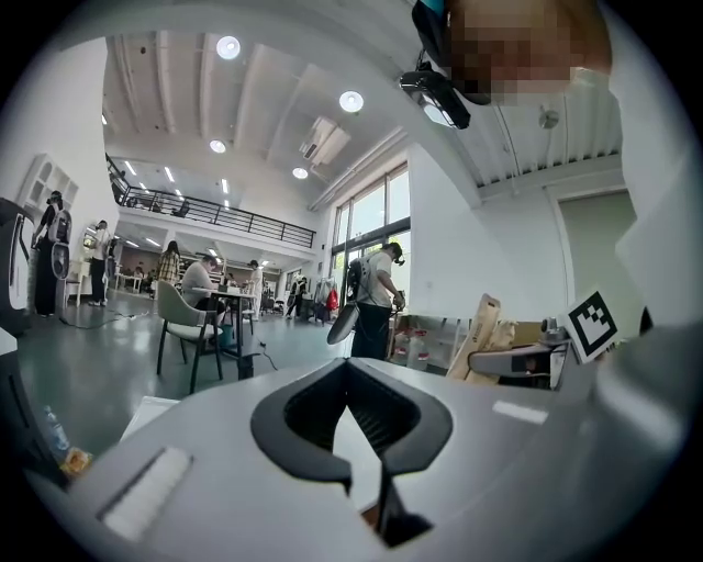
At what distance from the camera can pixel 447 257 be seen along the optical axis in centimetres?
246.0

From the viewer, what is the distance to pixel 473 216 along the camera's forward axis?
2153 millimetres

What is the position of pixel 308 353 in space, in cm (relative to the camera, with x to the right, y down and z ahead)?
(-60.2, 113.1, 230.0)

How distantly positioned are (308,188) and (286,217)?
1.697m

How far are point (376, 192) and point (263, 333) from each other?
15.868ft

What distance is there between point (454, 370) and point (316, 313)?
17.556ft

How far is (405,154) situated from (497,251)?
3.485 metres

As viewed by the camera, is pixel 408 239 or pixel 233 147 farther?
pixel 233 147

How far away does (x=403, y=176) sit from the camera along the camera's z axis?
392.7cm

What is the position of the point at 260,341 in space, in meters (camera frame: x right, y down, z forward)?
(-1.431, 1.045, 2.427)

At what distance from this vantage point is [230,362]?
57.88 inches

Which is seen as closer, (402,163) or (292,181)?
(402,163)

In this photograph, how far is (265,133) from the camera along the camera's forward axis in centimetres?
432.7

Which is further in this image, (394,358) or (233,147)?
(233,147)

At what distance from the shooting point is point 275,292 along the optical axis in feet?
23.745

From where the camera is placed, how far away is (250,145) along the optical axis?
471.1 centimetres

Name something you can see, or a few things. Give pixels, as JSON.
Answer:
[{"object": "chair", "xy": [181, 324]}]

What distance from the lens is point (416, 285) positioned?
2.837 m
